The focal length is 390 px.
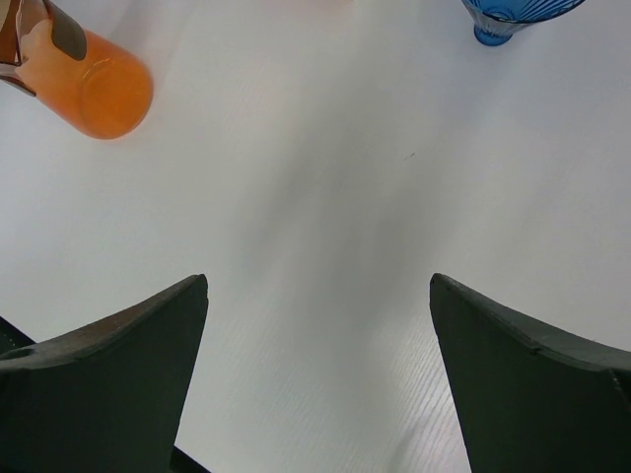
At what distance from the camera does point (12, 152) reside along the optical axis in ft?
1.283

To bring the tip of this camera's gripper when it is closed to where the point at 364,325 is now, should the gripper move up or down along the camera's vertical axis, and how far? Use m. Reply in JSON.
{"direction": "down", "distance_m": 0.052}

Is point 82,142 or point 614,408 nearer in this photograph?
point 614,408

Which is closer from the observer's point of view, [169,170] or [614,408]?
[614,408]

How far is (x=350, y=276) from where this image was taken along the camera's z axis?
0.314m

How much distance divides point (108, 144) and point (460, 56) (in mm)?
330

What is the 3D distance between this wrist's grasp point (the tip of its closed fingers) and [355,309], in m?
0.169

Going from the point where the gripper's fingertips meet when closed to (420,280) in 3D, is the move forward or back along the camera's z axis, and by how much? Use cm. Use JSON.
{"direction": "forward", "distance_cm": 15.4}

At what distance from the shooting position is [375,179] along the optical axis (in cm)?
31.8

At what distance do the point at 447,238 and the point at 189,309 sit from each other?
227 millimetres

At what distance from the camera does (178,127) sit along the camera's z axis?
1.173 feet

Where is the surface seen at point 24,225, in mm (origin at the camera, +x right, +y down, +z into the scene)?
(-295, -14, 380)

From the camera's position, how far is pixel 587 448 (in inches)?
2.56

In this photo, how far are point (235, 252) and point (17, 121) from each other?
280 mm

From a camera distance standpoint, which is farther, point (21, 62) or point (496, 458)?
point (21, 62)

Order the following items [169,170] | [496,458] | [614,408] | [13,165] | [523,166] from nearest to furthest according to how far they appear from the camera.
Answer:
1. [614,408]
2. [496,458]
3. [523,166]
4. [169,170]
5. [13,165]

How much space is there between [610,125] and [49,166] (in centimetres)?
49.9

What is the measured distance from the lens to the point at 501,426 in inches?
3.60

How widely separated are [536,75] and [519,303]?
0.180m

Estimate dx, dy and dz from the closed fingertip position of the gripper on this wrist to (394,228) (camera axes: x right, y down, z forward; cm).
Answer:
(6.1, -2.6, 16.2)

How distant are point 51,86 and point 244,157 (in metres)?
0.157

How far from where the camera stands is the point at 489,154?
30.3 cm

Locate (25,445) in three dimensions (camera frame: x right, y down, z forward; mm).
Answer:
(-48, 34, 62)

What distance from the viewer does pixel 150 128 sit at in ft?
1.191

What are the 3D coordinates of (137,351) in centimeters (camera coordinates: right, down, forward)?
(-4.4, 2.7, 9.3)

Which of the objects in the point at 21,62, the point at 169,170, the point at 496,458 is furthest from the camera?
the point at 169,170

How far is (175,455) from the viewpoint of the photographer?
0.329 meters
